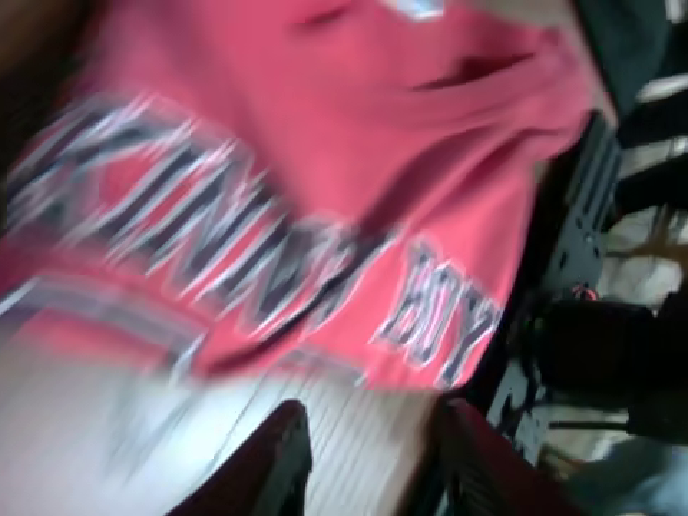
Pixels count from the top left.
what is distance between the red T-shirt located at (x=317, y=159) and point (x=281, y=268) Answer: 4.1 centimeters.
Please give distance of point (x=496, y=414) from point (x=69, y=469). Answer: 21.7 centimeters.
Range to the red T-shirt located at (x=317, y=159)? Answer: 16.8 centimeters.
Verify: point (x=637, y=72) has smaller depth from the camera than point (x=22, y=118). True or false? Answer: False.
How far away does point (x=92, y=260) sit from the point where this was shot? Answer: 13.6 centimeters.
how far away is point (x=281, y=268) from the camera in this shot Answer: 16.0 centimeters.
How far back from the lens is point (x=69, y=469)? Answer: 16.8 centimeters.
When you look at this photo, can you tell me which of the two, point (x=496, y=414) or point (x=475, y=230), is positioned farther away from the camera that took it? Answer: Point (x=496, y=414).
